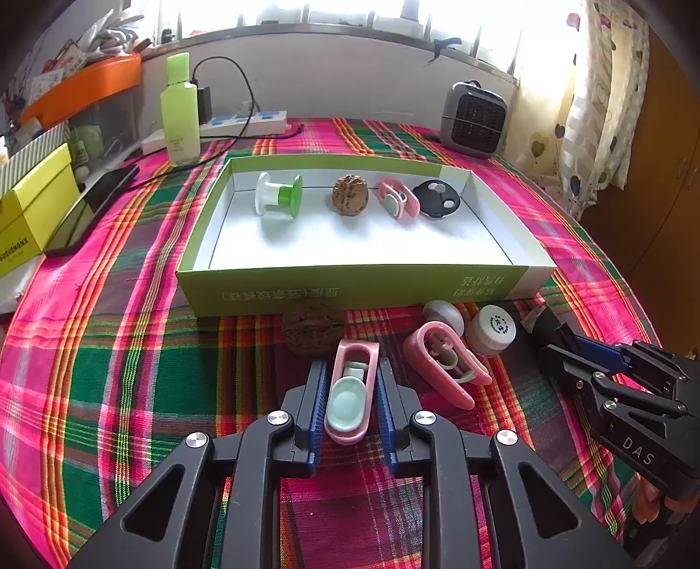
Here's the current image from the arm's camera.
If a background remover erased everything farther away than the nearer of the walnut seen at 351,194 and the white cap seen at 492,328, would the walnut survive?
no

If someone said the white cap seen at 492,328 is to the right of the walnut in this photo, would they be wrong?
no

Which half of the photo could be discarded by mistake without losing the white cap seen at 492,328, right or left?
left

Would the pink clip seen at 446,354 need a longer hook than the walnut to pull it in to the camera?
no

